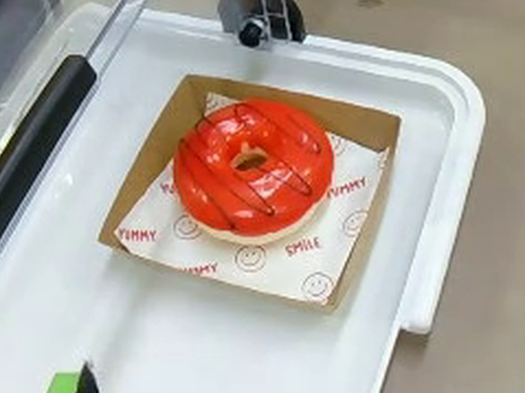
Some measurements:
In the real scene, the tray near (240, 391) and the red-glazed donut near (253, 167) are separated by 127 millimeters, point to point.
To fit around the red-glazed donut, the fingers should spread 92 millimeters.
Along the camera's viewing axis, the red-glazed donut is 455 millimeters out.
